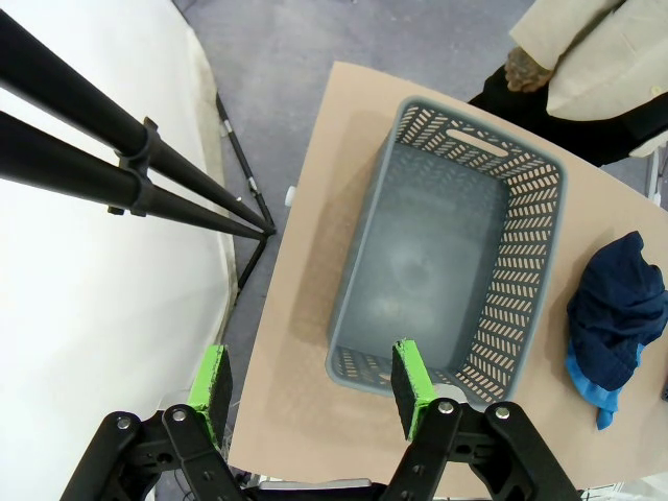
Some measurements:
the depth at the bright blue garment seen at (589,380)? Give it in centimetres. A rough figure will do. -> 44
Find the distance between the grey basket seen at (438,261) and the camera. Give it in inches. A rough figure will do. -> 19
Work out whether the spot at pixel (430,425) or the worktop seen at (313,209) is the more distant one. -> worktop seen at (313,209)
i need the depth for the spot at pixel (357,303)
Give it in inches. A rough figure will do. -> 19
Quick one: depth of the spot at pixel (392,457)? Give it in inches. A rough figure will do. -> 19
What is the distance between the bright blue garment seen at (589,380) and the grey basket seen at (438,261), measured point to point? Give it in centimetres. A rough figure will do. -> 29
